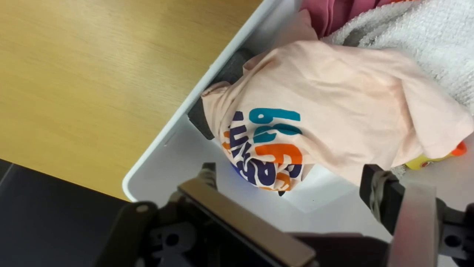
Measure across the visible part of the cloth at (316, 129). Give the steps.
Actual size ≈ 18.1 cm
Edges: (252, 183), (405, 56)
Apparent size = √((405 − 252)² + (183 − 56)²) = 199 px
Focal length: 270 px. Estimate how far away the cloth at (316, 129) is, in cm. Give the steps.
Distance = focal length × actual size ÷ apparent size = 270 × 18.1 ÷ 199 = 24.6 cm
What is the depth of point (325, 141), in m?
0.269
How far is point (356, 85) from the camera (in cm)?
23.3
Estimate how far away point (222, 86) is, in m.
0.323
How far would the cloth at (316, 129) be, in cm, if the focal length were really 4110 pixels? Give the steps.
Distance = focal length × actual size ÷ apparent size = 4110 × 18.1 ÷ 199 = 373.8 cm
